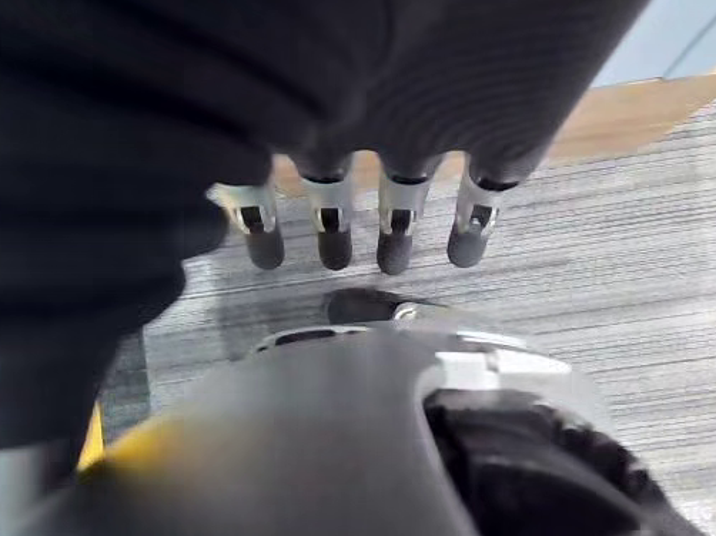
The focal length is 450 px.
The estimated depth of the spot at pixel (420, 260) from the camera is 63.2cm.
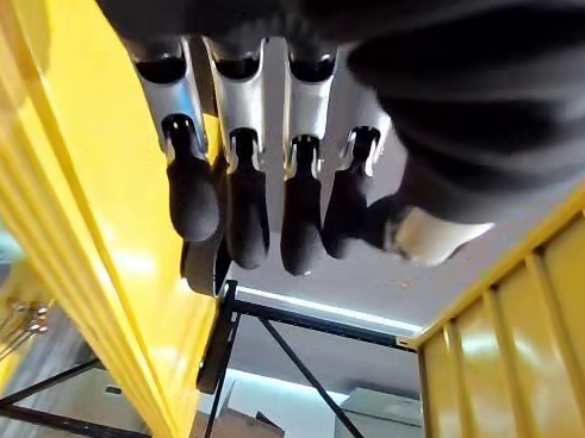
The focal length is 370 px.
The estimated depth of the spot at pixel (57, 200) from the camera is 20.8cm.
